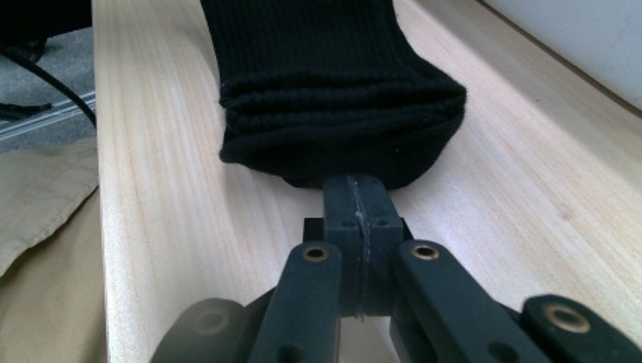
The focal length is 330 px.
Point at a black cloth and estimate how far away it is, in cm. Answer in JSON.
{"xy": [341, 106], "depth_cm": 11.8}
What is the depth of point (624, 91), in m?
0.13
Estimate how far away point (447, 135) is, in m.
0.10
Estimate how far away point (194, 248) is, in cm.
11.4
